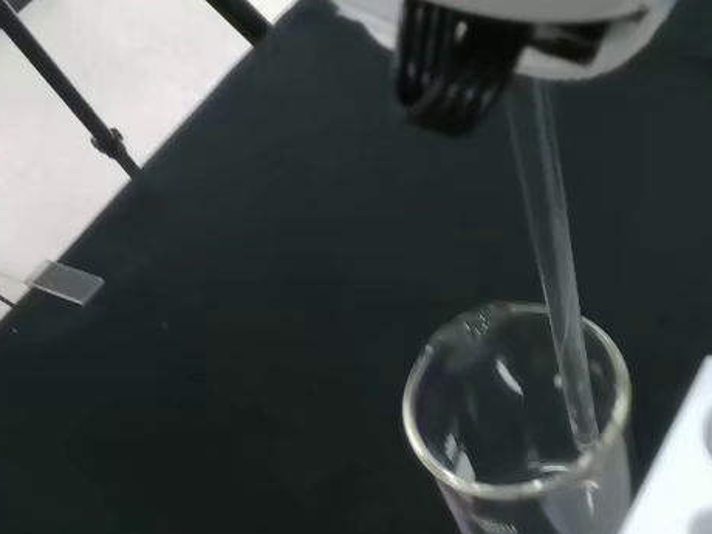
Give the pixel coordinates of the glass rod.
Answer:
(556, 285)

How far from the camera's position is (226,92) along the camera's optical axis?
0.603m

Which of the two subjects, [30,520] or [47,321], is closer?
[30,520]

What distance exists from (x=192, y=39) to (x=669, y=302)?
181.3cm

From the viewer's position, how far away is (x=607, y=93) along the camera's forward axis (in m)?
0.501

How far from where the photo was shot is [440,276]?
1.475 ft

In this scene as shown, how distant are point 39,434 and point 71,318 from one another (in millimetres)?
71

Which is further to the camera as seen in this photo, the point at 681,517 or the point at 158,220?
the point at 158,220

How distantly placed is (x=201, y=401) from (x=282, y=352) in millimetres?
43

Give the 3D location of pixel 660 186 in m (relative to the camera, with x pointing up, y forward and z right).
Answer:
(0.039, 0.446, 0.145)

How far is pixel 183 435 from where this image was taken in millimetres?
432

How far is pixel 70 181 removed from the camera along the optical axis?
1896 mm

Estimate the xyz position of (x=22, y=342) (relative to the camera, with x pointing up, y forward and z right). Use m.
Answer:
(-0.040, 0.504, -0.173)

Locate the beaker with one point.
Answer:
(527,455)

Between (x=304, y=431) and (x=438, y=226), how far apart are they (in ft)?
0.414

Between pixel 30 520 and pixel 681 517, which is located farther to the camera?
pixel 30 520

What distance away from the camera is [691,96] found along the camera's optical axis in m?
0.480

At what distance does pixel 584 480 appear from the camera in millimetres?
265

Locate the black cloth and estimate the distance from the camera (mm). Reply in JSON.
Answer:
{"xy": [220, 379], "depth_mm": 447}

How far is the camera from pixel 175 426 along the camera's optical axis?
43.7cm
